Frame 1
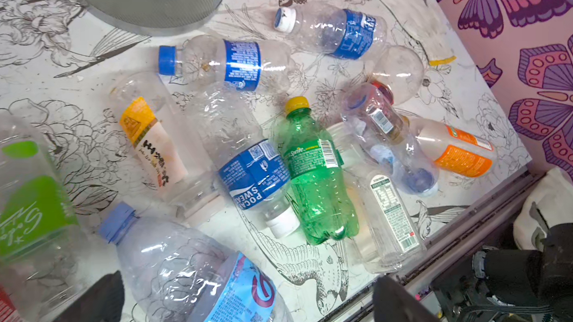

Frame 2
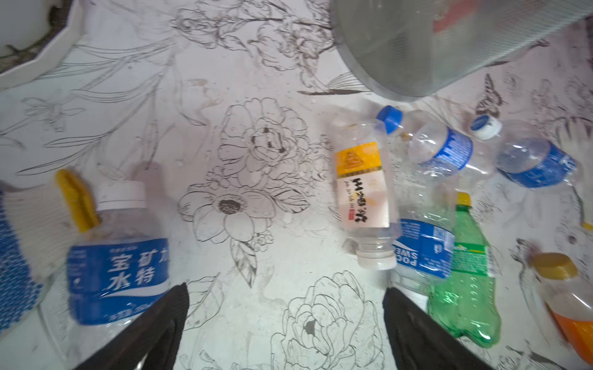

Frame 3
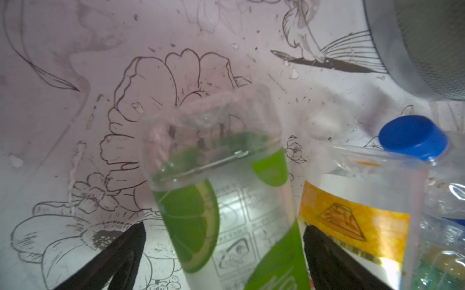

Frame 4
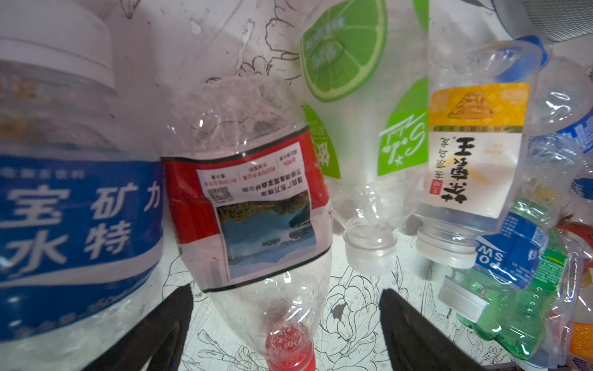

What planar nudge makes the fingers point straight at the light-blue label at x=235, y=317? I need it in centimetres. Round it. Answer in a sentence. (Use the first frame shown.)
Adjust 1 centimetre left and 15 centimetres down.

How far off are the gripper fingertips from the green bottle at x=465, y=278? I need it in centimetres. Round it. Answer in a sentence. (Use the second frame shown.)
The fingertips are 25 centimetres from the green bottle at x=465, y=278.

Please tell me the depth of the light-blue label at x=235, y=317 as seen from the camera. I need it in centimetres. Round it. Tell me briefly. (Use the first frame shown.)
Looks like 24 centimetres.

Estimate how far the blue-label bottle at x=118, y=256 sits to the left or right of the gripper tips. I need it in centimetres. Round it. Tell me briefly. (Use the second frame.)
Maybe 11 centimetres left.

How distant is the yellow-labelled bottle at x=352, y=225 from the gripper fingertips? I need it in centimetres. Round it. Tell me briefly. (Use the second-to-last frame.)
Roughly 7 centimetres.

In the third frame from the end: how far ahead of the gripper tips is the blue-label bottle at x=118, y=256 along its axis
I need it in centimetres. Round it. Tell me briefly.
Estimated 4 centimetres.

